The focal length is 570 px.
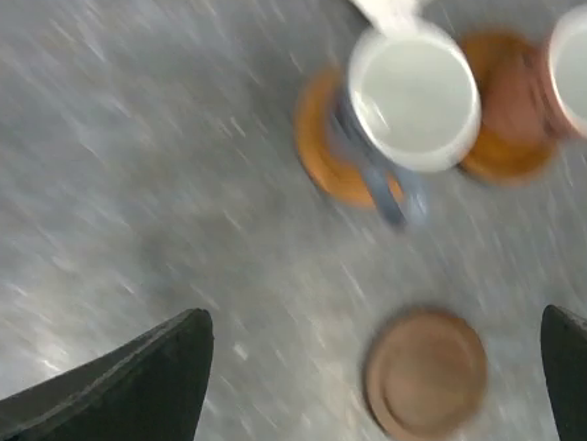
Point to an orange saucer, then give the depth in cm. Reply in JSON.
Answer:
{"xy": [319, 140], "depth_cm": 35.5}

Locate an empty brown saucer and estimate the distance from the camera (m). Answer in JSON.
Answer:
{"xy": [425, 375], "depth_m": 0.362}

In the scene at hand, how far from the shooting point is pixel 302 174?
1.169 feet

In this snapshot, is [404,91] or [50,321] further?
[50,321]

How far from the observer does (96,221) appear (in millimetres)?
327

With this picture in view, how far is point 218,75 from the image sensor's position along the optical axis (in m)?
0.348

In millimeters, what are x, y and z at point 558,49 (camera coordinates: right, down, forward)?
(144, -94, 297)

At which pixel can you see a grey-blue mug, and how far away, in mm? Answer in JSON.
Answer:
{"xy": [417, 97], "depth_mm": 291}

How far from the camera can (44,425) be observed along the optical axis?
0.264 ft

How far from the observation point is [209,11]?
0.350 m

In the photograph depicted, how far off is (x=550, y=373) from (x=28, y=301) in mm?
272

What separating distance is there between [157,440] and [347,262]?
25.2 cm

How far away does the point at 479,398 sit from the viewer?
371 millimetres

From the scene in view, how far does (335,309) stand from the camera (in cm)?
35.6

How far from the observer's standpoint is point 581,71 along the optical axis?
12.25 inches

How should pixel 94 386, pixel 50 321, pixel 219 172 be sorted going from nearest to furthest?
pixel 94 386, pixel 50 321, pixel 219 172

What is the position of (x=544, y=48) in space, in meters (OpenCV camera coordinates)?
(0.138, -0.095, 0.301)

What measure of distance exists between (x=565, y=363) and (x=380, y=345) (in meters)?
0.244

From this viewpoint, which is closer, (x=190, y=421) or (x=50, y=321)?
(x=190, y=421)

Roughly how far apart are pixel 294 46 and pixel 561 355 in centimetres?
28.3
